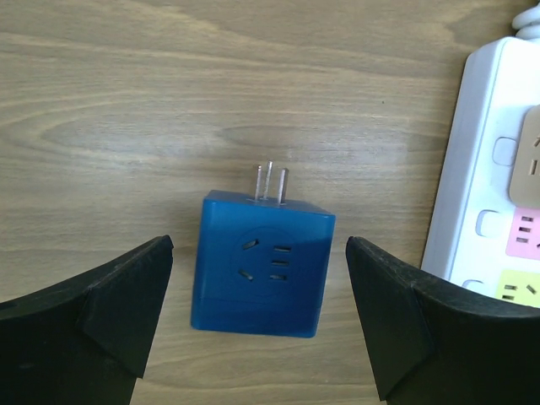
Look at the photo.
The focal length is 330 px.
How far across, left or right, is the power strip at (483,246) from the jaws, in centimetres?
From here, 12.7 centimetres right.
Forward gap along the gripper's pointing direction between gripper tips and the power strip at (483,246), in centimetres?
About 1.9 centimetres, forward only.
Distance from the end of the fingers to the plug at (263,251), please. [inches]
The fingertips are 0.5 inches from the plug at (263,251).
